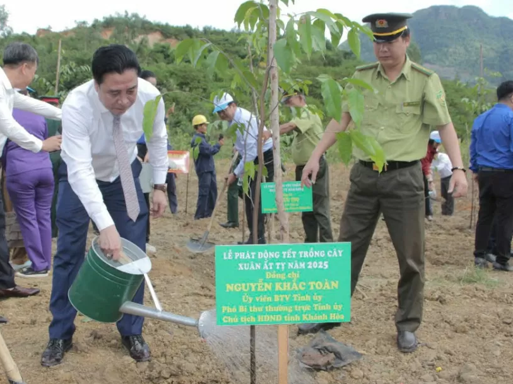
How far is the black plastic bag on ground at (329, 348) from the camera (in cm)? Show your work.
Endpoints: (297, 355), (362, 355)
Real span ≈ 35.7 cm
Span in the image = 362 − 297 = 65 px
Focal length ≈ 580 px
Distance from the camera = focal length × real span ÷ span in the image = 580 × 35.7 ÷ 65 = 318.6 cm
